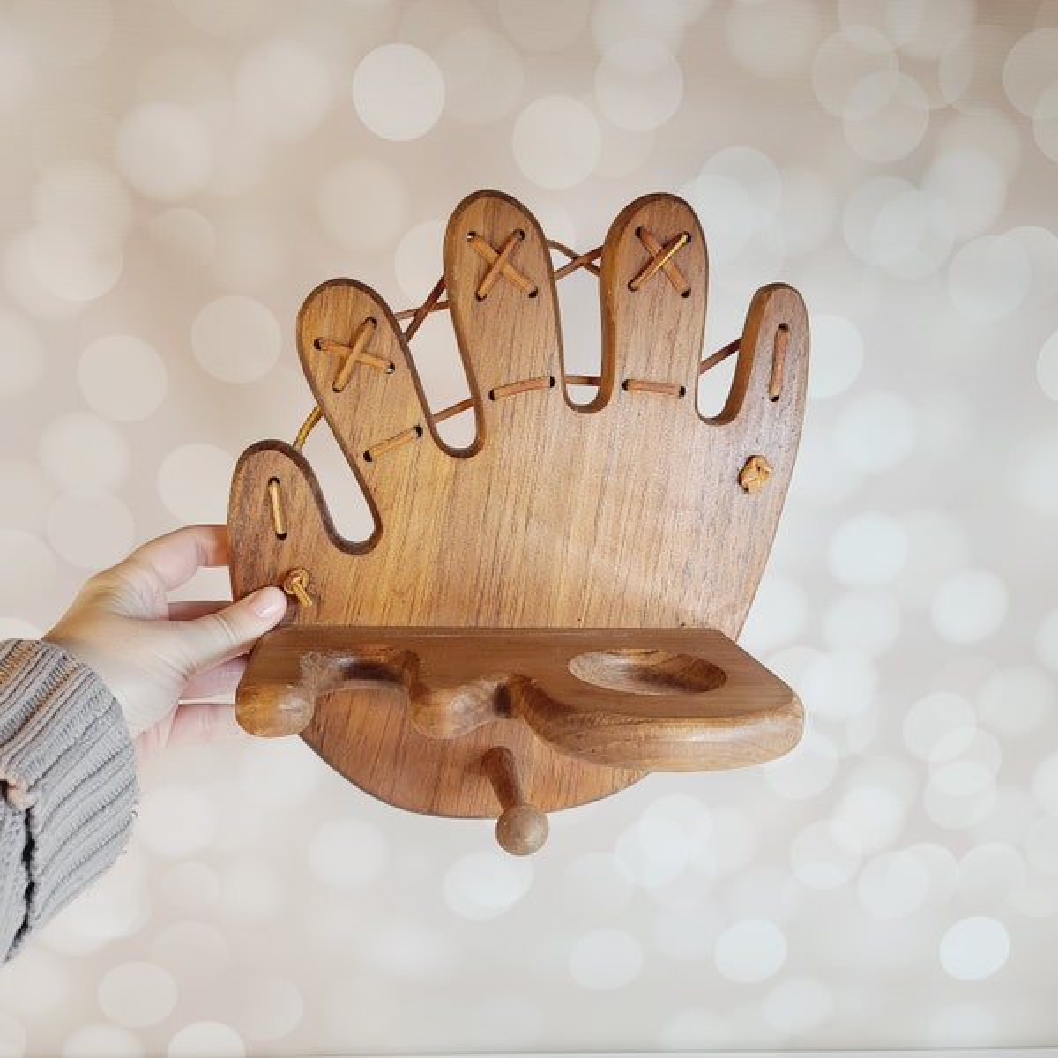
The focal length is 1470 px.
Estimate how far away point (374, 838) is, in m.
0.87
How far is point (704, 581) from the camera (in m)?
0.70
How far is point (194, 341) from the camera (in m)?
0.79
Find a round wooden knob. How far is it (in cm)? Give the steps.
Position in the image: (514, 806)
Endpoints: (494, 748), (529, 854)
Apparent size = √((529 − 494)² + (854 − 748)²) = 112 px
True size ≈ 4.8 cm
Distance = focal length × true size / apparent size = 1470 × 4.8 / 112 = 63.0 cm
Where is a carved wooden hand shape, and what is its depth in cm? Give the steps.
Position in the image: (531, 531)
Endpoints: (383, 796), (695, 219)
Apparent size = √((695 − 383)² + (796 − 219)²) = 656 px
True size ≈ 30.0 cm
Distance = focal length × true size / apparent size = 1470 × 30.0 / 656 = 67.2 cm
